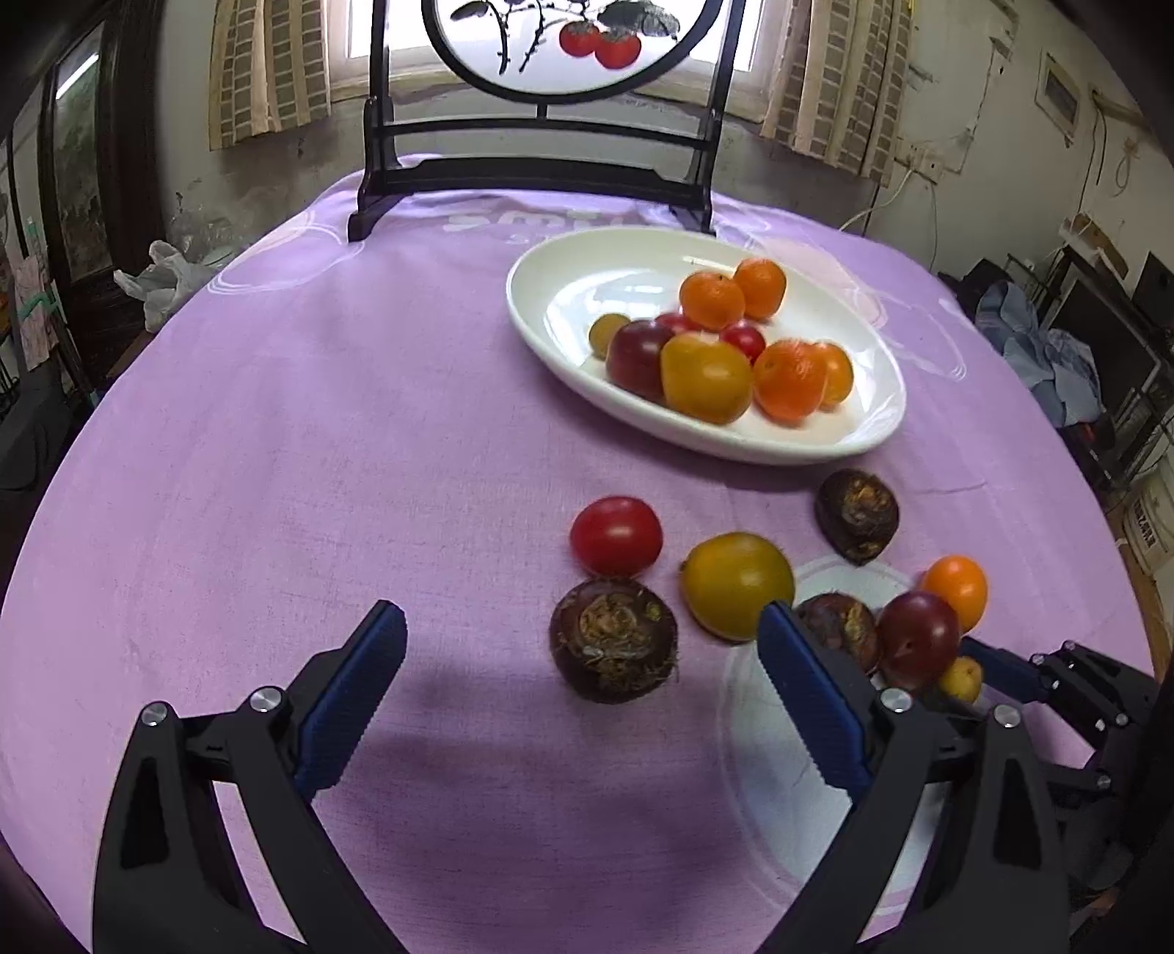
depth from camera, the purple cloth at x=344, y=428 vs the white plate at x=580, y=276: closer
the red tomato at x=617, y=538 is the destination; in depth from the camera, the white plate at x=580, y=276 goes closer
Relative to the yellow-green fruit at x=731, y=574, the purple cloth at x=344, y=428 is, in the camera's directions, 16.4 cm to the left, 5.7 cm up and 5.4 cm forward.
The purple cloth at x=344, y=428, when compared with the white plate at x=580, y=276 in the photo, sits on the left.
